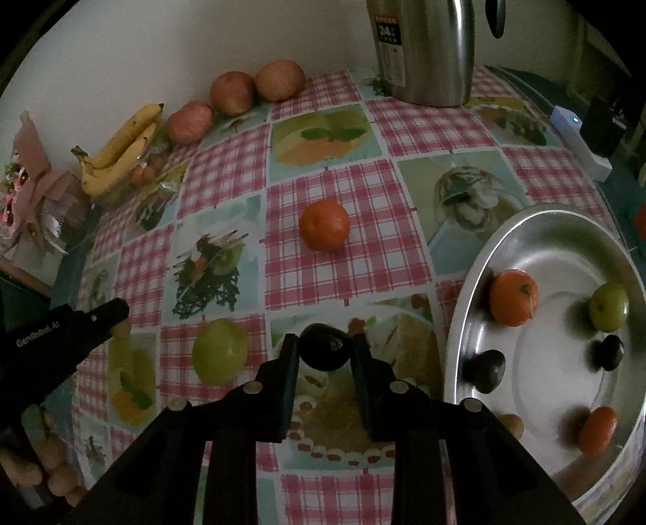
What are the camera-frame x, y, z coordinates of the tangerine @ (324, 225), in meters? The axes are x forward, y left, z up.
=> (0.163, -0.001, 0.035)
